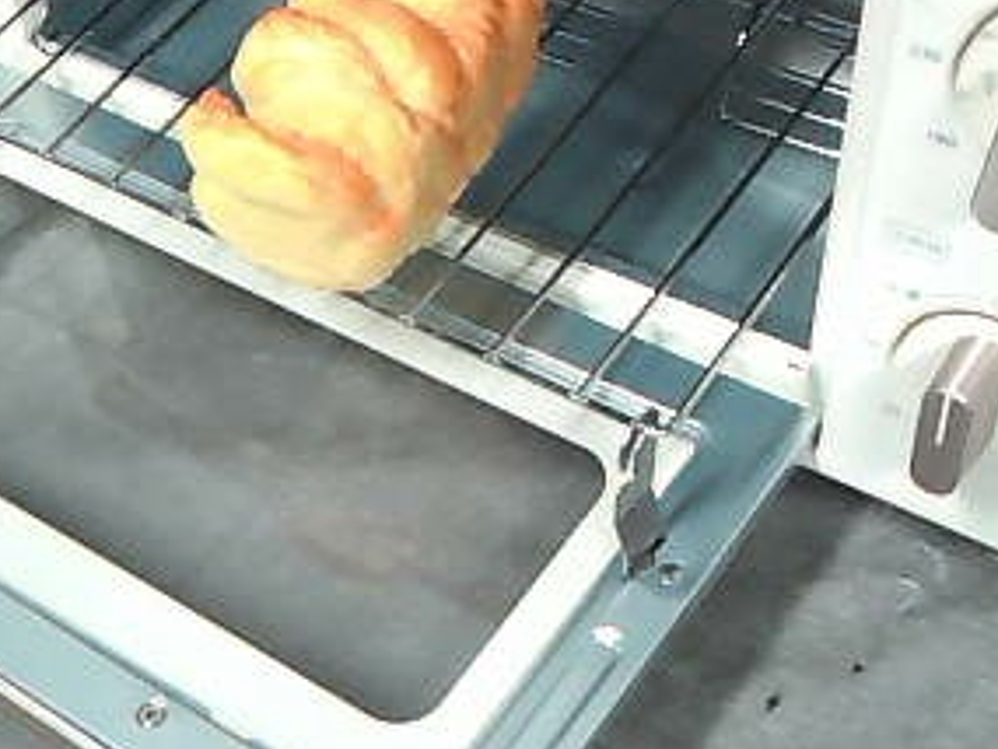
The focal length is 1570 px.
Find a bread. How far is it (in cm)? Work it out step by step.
Location: (372, 33)
Edges: (285, 4), (486, 157)
Apparent size = sqrt((486 - 285)^2 + (157 - 4)^2) = 253 px
Physical size: about 5.8 cm
Distance from the camera = focal length * physical size / apparent size = 1570 * 5.8 / 253 = 36.0 cm
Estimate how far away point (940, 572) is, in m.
0.392
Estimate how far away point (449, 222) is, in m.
0.428
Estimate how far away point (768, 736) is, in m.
0.374
